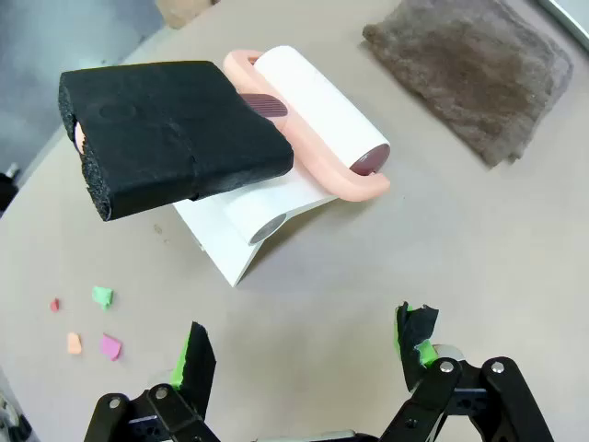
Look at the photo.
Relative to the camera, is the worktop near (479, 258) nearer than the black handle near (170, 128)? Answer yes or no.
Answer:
No.
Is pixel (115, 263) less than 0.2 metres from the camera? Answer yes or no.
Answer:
No.
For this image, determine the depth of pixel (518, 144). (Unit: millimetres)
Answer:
217 millimetres.
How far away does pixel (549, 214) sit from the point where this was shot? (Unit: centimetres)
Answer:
22.1 centimetres.
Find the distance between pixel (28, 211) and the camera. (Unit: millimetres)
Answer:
276 millimetres.
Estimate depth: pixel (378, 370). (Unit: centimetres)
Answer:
22.6 centimetres.
